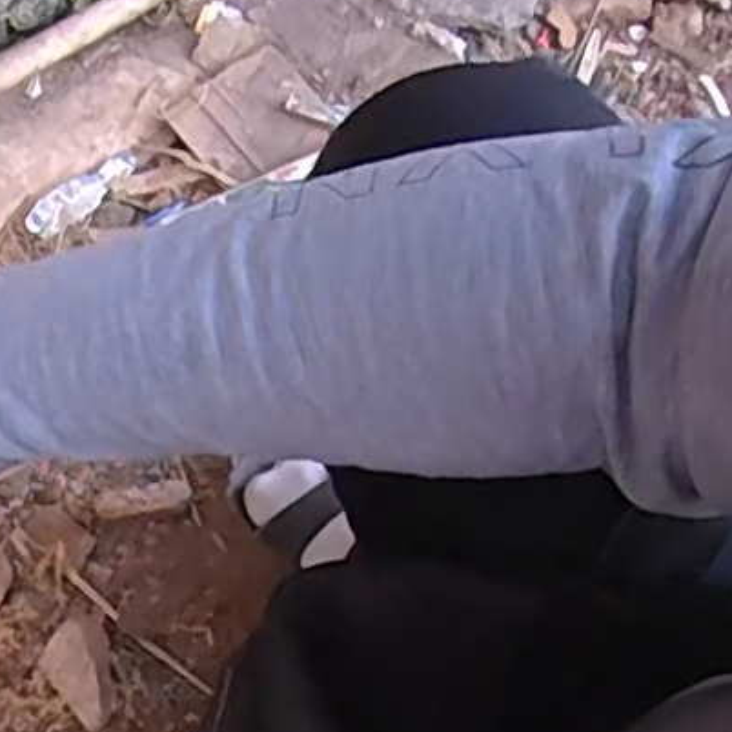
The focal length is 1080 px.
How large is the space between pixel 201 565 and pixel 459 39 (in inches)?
19.06

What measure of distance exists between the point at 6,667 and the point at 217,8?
21.67 inches

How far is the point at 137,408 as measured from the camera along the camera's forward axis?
33.7 centimetres

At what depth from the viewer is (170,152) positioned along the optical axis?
34.83 inches

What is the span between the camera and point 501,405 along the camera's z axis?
32.9 centimetres

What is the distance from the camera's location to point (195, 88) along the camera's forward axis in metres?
0.887

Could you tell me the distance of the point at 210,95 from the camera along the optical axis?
2.898 ft

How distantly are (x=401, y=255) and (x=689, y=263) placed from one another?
8.0cm

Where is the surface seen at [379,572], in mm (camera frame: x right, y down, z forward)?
(4, 72, 371)

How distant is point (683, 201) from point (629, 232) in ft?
0.056

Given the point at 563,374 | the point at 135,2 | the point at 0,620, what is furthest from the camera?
the point at 135,2

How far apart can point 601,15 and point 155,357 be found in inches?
29.11

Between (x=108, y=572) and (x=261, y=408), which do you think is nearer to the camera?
(x=261, y=408)

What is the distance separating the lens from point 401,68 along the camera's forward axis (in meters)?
0.902

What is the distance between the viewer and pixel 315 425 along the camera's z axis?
0.339m

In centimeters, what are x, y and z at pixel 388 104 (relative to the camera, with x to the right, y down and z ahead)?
(0.9, -10.8, 45.6)

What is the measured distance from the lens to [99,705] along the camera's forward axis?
2.435ft

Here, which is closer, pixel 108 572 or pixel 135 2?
pixel 108 572

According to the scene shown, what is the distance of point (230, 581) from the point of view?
0.783 meters

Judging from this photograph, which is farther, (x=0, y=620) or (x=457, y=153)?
(x=0, y=620)

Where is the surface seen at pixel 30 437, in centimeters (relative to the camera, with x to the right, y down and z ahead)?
(-10.7, 2.3, 34.0)

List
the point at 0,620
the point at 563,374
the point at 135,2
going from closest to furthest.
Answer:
the point at 563,374, the point at 0,620, the point at 135,2

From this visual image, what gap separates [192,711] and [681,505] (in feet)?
1.624
